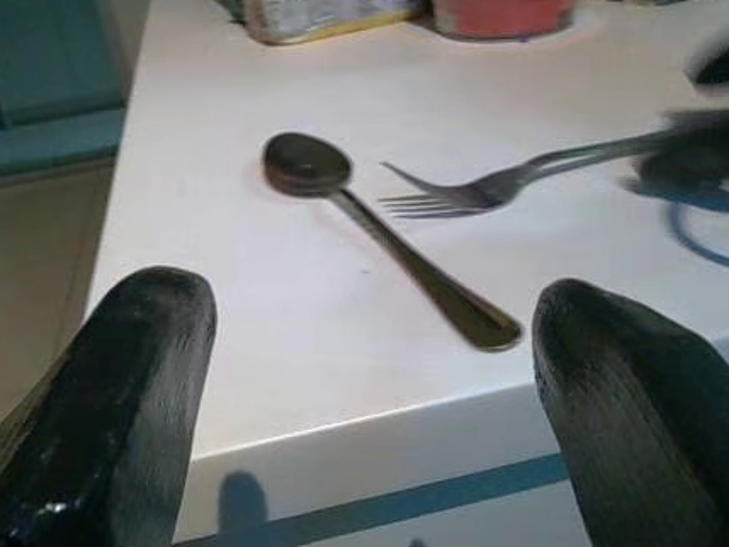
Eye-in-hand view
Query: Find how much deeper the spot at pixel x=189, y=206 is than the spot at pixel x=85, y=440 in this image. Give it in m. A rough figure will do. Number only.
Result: 0.27
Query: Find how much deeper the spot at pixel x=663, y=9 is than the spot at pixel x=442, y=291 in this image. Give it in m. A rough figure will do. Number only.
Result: 0.26
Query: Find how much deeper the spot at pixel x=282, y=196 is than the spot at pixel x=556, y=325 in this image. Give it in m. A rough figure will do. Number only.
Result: 0.23
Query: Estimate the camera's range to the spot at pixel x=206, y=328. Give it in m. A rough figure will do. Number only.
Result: 0.10
